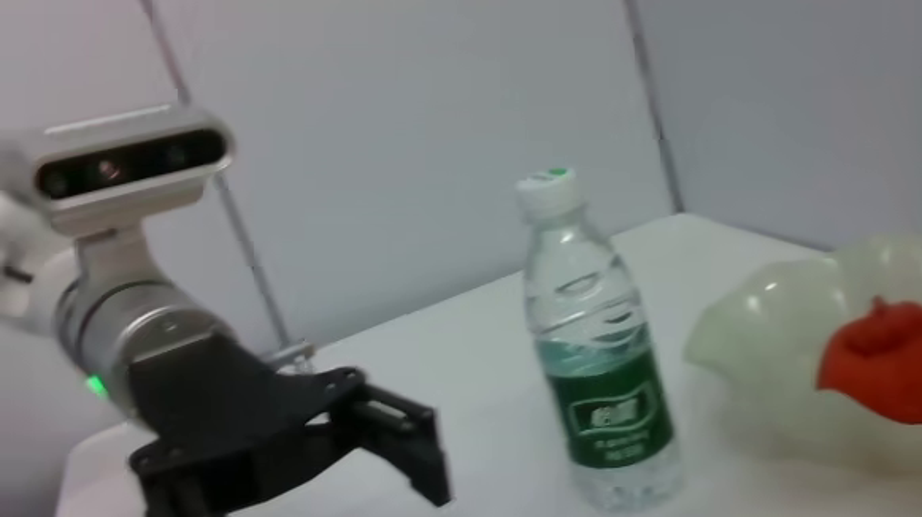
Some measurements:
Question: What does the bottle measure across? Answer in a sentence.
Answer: In reality, the bottle is 5.6cm wide.

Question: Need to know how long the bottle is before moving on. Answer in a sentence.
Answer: At full length, the bottle measures close to 17.8cm.

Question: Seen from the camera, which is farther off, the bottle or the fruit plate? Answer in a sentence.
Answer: Comparing how far the bottle and the fruit plate are from the camera, the farther is the fruit plate.

